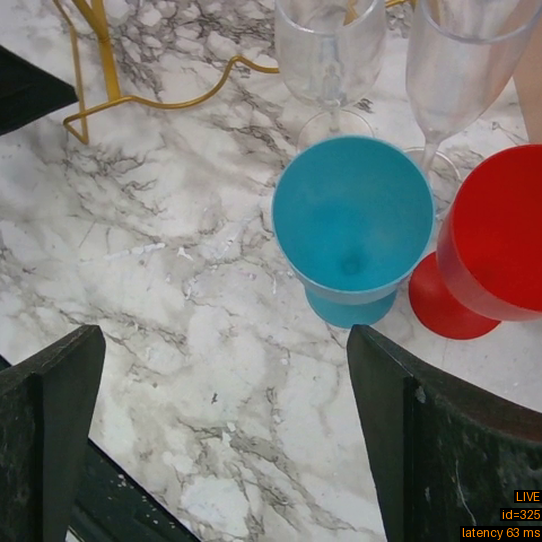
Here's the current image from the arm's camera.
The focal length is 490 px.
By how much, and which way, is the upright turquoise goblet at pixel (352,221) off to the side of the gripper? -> The left/right displacement of the upright turquoise goblet at pixel (352,221) relative to the tool tip is 7.8cm right.
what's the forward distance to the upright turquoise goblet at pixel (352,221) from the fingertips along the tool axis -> Measured along the approach axis, the fingertips are short of the upright turquoise goblet at pixel (352,221) by 15.5cm.
